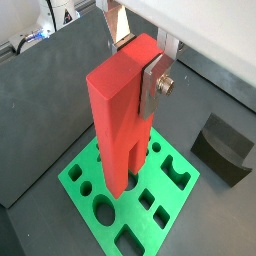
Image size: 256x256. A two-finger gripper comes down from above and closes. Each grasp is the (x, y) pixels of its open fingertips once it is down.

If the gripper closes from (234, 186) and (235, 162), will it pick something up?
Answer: Yes

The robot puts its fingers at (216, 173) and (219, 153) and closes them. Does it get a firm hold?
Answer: Yes

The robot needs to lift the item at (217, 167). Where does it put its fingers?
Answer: [[221, 179], [225, 155]]

